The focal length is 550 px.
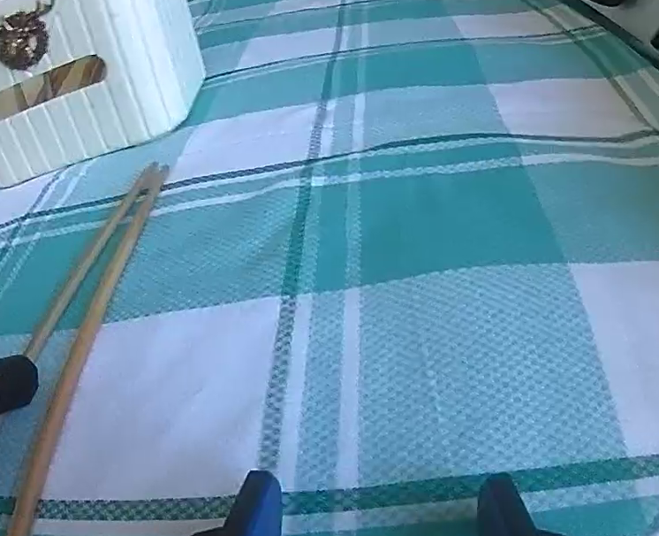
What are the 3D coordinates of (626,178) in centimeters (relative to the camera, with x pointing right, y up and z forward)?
(12.9, 4.3, 21.1)

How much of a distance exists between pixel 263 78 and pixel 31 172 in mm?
174

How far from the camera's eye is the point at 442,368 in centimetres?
15.4

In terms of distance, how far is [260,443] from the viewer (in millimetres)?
146

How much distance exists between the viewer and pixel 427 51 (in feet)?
1.18

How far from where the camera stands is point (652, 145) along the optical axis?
22.8 cm

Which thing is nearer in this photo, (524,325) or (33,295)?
(524,325)

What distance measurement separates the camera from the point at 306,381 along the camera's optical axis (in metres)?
0.16

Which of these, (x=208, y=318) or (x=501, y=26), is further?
(x=501, y=26)

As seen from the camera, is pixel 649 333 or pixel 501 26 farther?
pixel 501 26

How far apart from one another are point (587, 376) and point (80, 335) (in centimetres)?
17.7

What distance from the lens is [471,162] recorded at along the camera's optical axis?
238 mm

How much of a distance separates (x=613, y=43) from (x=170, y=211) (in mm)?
311

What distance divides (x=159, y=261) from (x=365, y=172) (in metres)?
0.10

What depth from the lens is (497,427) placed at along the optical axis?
5.33 inches

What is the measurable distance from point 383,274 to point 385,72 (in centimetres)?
20.1

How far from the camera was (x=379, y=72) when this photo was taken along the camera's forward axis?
1.124 ft

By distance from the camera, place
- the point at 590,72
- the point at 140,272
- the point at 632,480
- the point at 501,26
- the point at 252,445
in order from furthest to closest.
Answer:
the point at 501,26 > the point at 590,72 > the point at 140,272 > the point at 252,445 > the point at 632,480

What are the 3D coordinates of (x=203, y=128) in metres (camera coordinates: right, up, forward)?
(-0.078, 0.086, 0.321)

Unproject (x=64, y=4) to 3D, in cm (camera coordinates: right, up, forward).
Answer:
(-15.3, 15.5, 26.0)

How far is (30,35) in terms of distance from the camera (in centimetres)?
26.6

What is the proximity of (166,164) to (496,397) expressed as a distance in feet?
0.74

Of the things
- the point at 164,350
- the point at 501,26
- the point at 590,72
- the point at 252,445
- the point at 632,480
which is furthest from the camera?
the point at 501,26
